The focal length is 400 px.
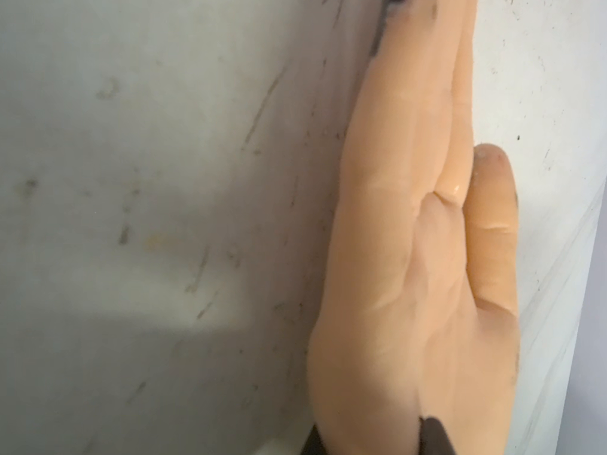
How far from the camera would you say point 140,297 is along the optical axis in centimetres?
7.7

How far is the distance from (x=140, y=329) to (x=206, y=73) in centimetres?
4.4

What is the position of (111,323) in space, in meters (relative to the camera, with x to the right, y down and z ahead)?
(-0.031, 0.015, 0.075)

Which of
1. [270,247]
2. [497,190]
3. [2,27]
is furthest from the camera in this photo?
[497,190]

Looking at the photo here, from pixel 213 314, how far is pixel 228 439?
30 millimetres

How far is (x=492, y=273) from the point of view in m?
0.117

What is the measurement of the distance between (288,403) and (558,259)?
291mm

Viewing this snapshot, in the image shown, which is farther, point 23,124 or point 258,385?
point 258,385

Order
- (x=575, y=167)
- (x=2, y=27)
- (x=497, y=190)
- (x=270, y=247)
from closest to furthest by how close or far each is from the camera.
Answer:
(x=2, y=27), (x=270, y=247), (x=497, y=190), (x=575, y=167)

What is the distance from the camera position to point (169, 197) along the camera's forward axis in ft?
0.250

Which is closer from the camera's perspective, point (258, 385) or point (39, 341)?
point (39, 341)

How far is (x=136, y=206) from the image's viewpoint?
0.240 feet

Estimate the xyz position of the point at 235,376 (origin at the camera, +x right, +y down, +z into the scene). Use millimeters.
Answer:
(-14, 31, 95)

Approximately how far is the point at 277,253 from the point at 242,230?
0.038 ft

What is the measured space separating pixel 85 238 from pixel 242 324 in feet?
0.119

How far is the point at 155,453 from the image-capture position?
0.280 feet

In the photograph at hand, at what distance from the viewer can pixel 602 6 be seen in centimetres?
27.2

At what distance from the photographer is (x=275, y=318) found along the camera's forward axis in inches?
3.91

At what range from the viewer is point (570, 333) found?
412 mm

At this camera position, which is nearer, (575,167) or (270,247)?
(270,247)

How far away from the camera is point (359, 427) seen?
71 mm

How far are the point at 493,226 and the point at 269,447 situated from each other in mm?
85

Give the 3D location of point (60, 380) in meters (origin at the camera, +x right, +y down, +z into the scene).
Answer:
(-0.036, 0.022, 0.072)
